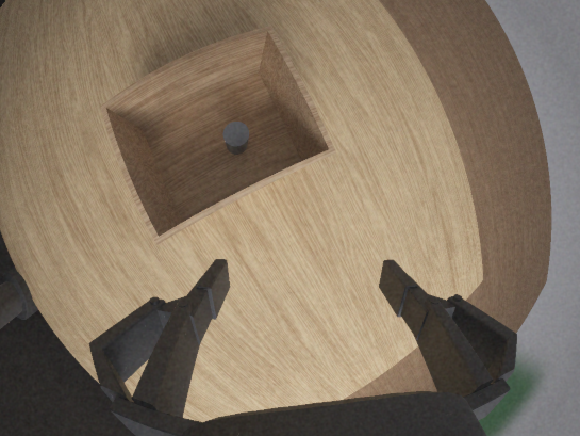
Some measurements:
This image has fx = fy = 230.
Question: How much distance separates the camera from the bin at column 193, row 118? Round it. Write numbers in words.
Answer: Twenty-three centimetres

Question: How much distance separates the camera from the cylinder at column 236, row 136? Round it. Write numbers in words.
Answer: Twenty centimetres

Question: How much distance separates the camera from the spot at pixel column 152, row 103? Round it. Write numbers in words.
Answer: Eighteen centimetres

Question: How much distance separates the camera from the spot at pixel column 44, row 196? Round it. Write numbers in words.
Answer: Nineteen centimetres

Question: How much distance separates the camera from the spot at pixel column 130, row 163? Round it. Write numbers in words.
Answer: Sixteen centimetres

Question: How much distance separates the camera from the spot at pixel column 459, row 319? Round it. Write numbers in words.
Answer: Eight centimetres

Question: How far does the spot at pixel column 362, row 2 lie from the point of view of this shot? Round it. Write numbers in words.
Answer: Twenty-five centimetres

